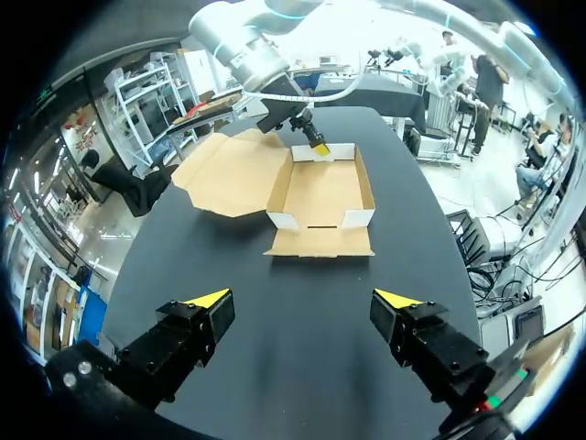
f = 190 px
[INFO] lens-to-point at (x=205, y=187) distance: 28.2 centimetres
[INFO] lens-to-dark table at (x=302, y=368) distance: 17.8 centimetres
[INFO] lens-to-lid at (x=230, y=169) distance: 31.5 centimetres
